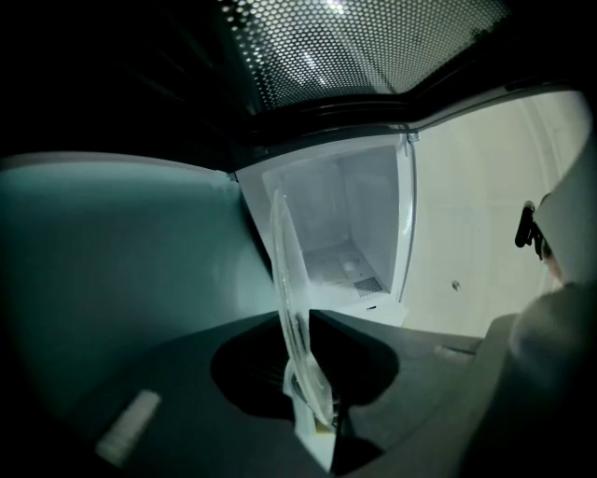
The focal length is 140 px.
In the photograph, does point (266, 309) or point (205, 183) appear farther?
point (266, 309)

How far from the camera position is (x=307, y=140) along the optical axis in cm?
11.7

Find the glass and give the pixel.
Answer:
(291, 327)

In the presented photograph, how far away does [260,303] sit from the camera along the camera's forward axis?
6.82 inches

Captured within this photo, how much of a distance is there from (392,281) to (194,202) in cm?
32.7

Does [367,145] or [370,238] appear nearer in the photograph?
[367,145]

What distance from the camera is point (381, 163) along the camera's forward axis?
7.46 inches

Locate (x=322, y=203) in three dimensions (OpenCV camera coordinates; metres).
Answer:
(0.071, -0.117, 0.434)

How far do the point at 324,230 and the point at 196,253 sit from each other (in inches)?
16.30

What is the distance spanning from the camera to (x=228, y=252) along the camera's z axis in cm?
13.7

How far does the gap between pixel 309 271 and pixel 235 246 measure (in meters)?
0.277

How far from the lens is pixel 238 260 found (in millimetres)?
152

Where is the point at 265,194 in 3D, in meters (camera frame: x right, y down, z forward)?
(-0.043, -0.057, 0.168)

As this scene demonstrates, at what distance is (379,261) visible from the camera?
11.47 inches

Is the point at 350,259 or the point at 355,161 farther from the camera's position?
the point at 350,259

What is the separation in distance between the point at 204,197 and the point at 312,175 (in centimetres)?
33.8

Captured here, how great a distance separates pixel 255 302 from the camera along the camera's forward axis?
16.2 cm

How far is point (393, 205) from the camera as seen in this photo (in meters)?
0.192
